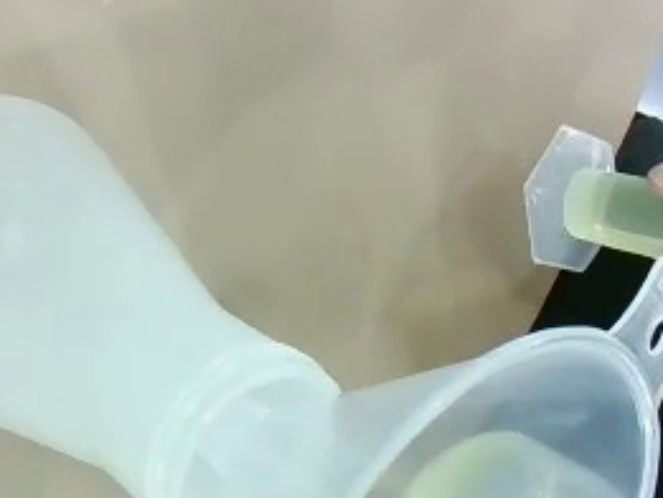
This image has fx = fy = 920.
Tell me the distance between the camera and the point at x=166, y=199.
Options: 34.9 cm | 19.5 cm
-> 34.9 cm
What distance is there between the point at x=176, y=468 and the point at x=280, y=19?
Options: 12.6 cm | 23.1 cm
-> 23.1 cm
depth of the point at x=176, y=468
Options: 11.6 cm | 17.3 cm | 25.7 cm | 7.8 cm
-> 17.3 cm
